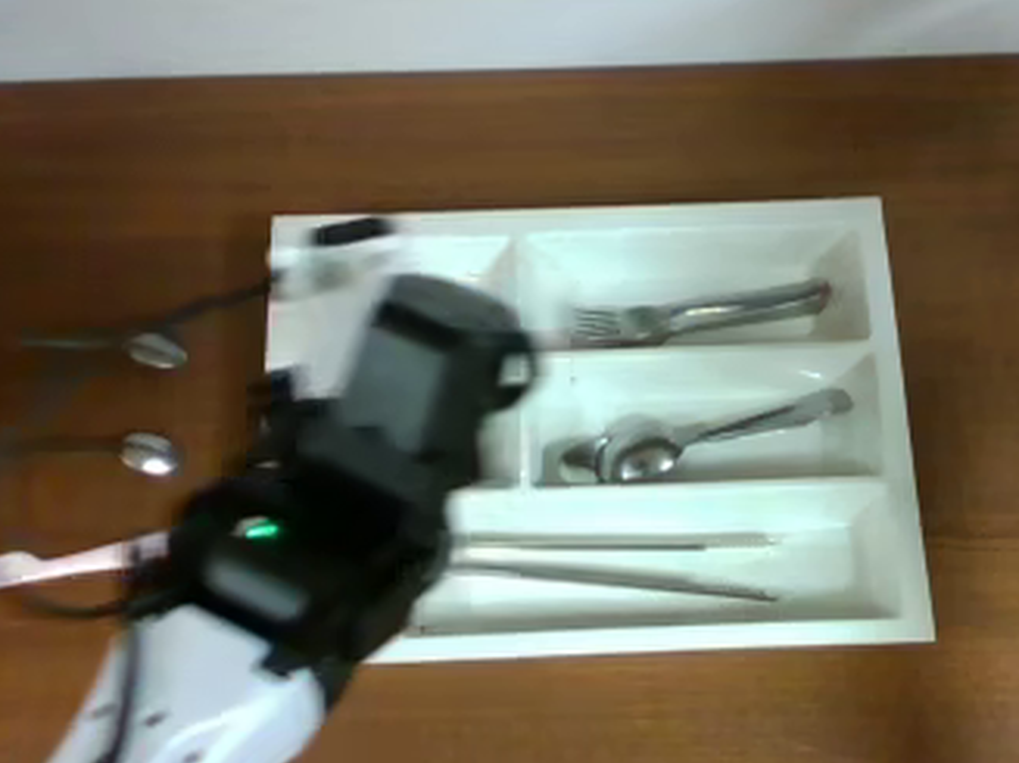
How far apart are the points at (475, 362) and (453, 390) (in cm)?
1.3
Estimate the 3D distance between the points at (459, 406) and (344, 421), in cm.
4.4
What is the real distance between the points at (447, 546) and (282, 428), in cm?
12.4
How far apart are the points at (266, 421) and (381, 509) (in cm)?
13.5
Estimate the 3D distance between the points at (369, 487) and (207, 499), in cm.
5.8
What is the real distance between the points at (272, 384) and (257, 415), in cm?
2.2
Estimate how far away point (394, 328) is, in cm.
51.3
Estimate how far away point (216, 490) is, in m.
0.529
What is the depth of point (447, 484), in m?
0.554
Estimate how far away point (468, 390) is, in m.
0.539
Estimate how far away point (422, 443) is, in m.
0.532
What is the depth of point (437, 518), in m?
0.559
